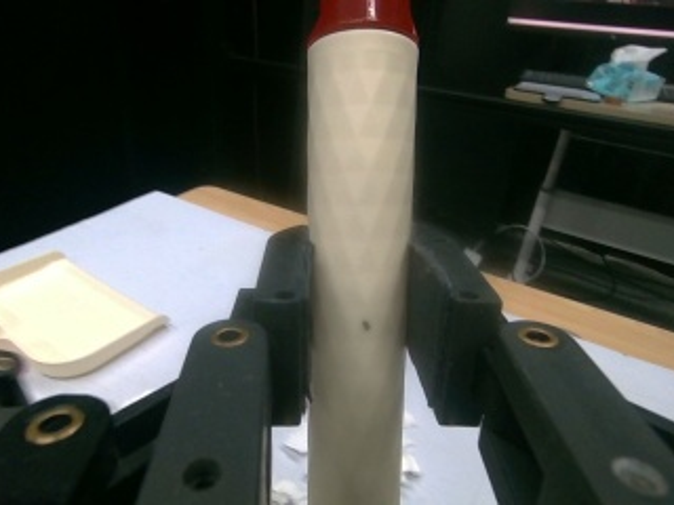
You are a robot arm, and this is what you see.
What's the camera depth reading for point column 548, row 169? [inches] 63.0 inches
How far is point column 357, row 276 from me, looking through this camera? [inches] 3.6 inches
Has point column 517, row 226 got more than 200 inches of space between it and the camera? no
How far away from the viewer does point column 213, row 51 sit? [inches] 50.6 inches
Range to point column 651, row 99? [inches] 45.8 inches
